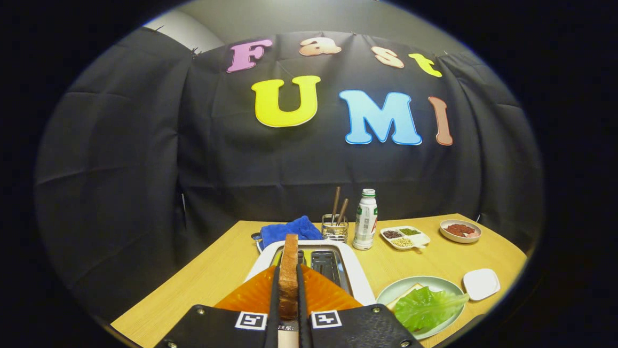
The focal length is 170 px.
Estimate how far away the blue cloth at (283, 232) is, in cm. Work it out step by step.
Actual size ≈ 16.6 cm
Opposite edges: (261, 236), (315, 227)
Apparent size = √((315 − 261)² + (236 − 227)²) = 55 px
Depth = focal length × actual size ÷ apparent size = 170 × 16.6 ÷ 55 = 51.3 cm
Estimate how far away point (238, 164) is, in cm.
74.4
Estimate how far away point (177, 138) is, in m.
0.761
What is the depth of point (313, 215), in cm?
75.1
